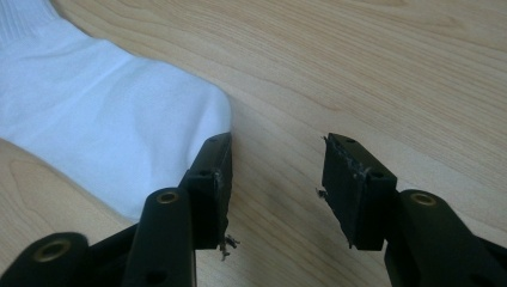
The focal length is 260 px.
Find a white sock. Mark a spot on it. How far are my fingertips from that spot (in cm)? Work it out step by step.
Where the fingertips would meet: at (273, 158), depth ≈ 11.2 cm
White sock: at (111, 114), depth ≈ 15.7 cm
Forward = object depth − fingertip depth = 15.7 − 11.2 = 4.5 cm
Right of the fingertips ≈ -9.4 cm
Down from the fingertips ≈ -2.4 cm
Total distance = √(forward² + right² + down²) = √(4.5² + (-9.4)² + (-2.4)²) = 10.7 cm
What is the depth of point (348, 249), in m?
0.128
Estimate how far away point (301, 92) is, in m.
0.157
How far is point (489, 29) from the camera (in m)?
0.163
